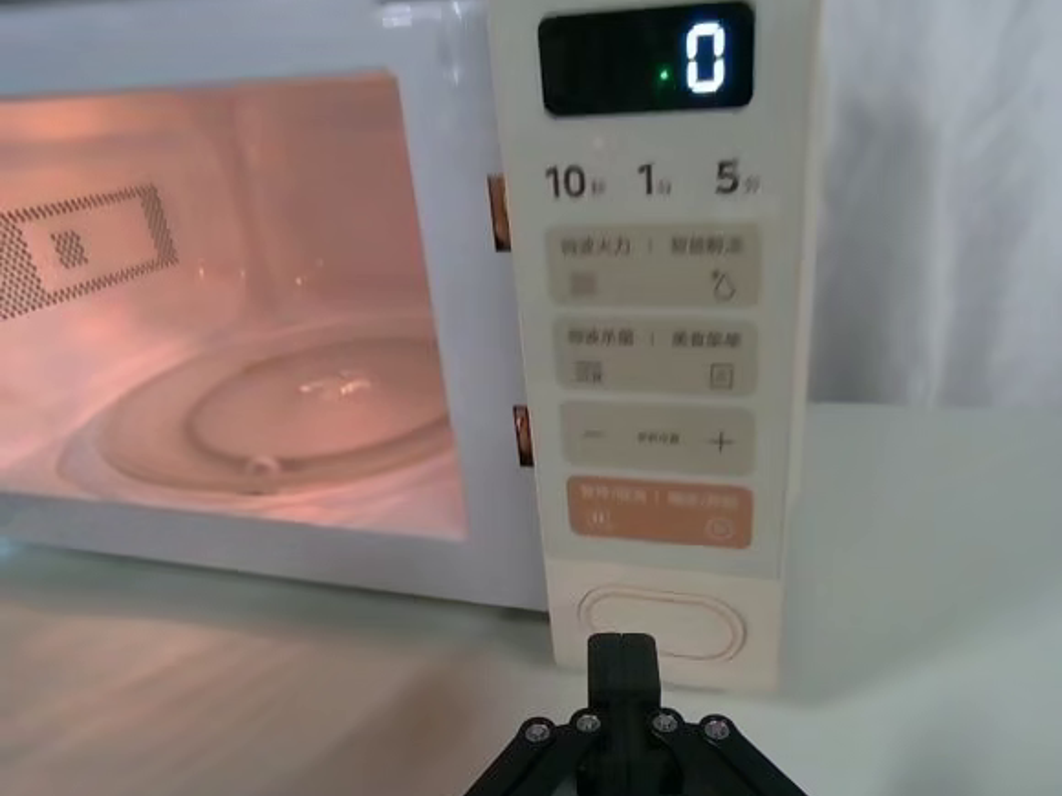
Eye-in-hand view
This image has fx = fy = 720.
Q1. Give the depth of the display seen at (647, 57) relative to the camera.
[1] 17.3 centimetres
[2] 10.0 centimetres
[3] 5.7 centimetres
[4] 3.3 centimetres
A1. [1] 17.3 centimetres

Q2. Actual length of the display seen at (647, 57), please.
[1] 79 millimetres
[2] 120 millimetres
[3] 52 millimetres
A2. [3] 52 millimetres

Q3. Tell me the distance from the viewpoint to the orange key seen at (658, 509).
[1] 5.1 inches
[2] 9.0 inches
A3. [2] 9.0 inches

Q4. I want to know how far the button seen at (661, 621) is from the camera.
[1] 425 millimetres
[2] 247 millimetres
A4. [2] 247 millimetres

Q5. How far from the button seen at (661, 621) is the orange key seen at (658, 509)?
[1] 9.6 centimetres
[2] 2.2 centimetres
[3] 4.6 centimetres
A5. [3] 4.6 centimetres

